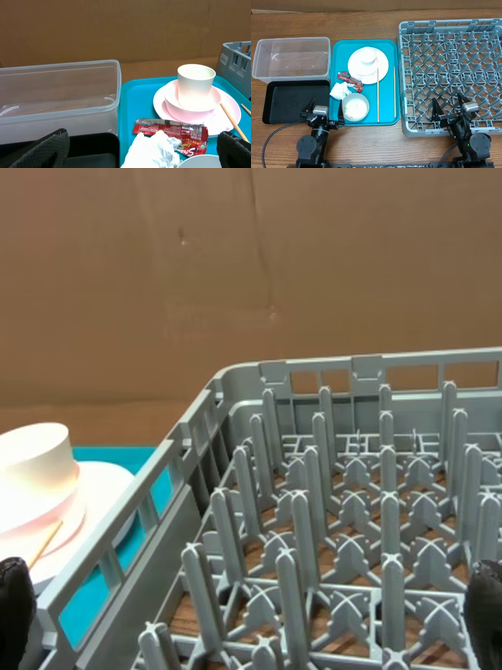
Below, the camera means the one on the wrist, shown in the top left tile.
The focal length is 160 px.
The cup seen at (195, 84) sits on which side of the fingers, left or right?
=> right
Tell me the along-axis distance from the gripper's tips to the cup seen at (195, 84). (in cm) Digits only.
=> 19.7
